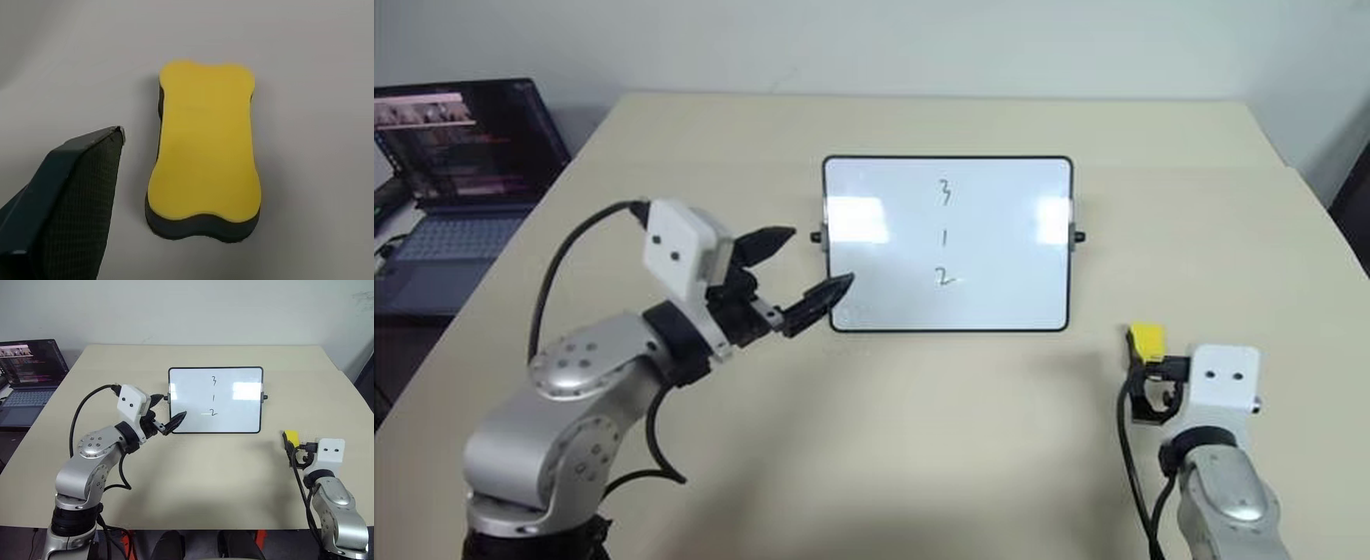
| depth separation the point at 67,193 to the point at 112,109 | 9.0 cm |
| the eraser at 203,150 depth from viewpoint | 13.5 cm |
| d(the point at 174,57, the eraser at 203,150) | 6.0 cm |
